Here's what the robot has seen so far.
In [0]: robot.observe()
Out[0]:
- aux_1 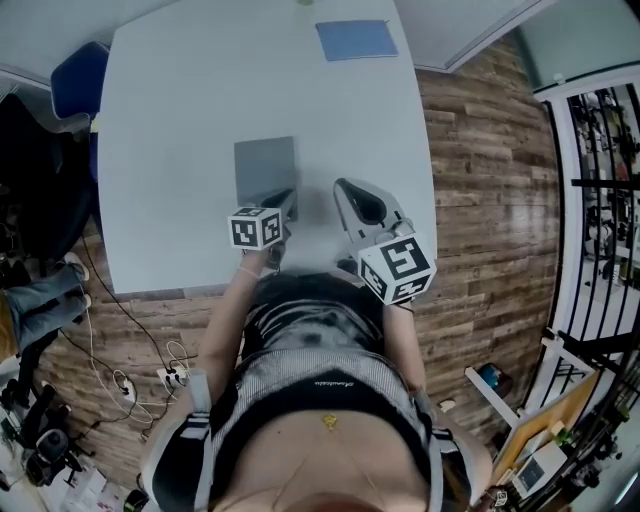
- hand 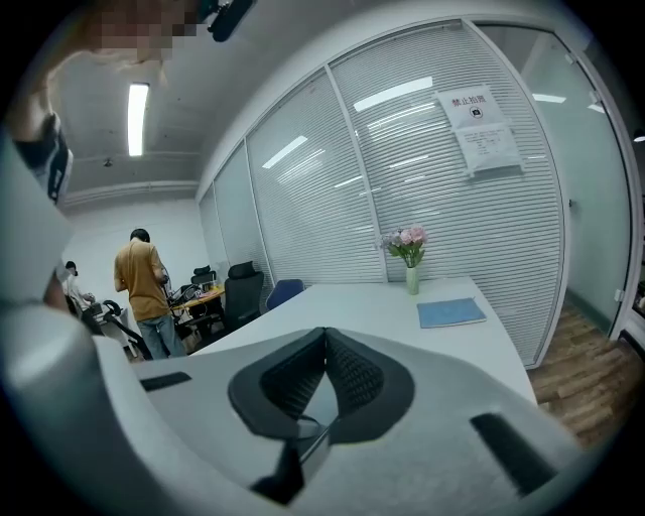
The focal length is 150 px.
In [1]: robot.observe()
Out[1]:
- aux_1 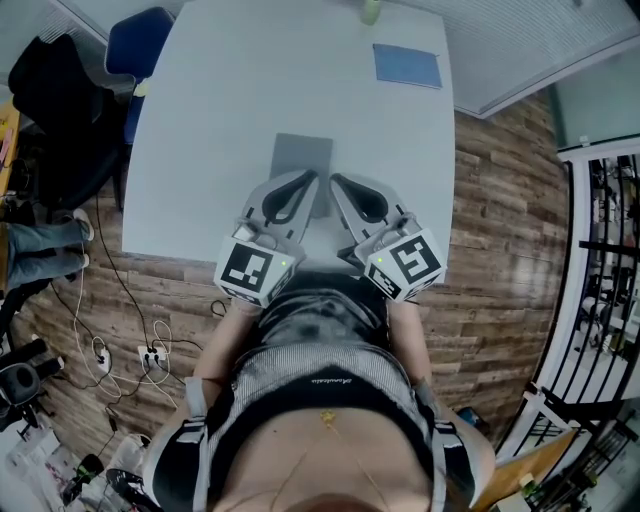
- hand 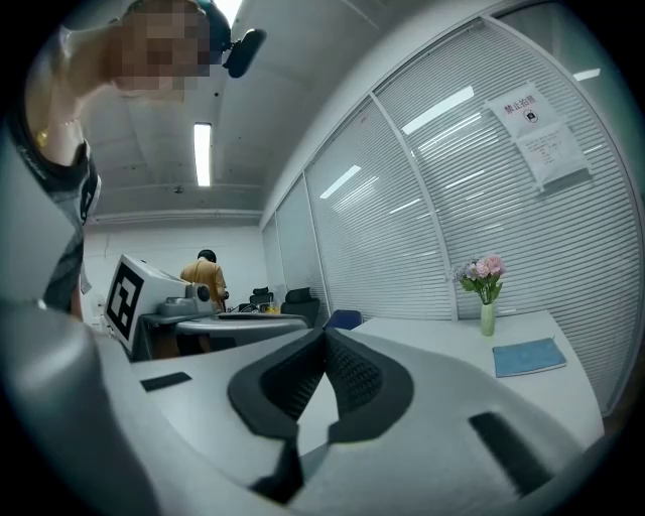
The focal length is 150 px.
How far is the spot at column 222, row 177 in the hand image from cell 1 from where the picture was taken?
~289.8 centimetres
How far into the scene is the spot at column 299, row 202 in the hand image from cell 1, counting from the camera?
~182.8 centimetres
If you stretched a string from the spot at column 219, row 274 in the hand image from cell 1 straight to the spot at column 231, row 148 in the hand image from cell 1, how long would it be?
~256.6 centimetres
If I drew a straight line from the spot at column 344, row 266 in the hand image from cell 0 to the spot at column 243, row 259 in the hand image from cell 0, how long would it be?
~138.7 centimetres
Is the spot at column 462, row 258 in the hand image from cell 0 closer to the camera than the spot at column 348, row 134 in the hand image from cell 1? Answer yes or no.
Yes
